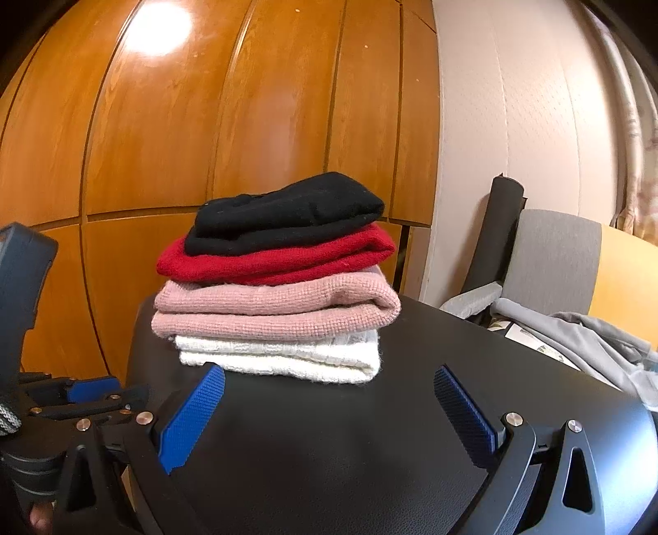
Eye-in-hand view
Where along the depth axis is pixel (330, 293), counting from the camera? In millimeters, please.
245 mm

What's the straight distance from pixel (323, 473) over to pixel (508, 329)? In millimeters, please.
680 mm

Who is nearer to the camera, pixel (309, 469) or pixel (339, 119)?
pixel (309, 469)

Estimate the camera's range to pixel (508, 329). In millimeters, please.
592 mm

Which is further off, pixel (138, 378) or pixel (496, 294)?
pixel (496, 294)

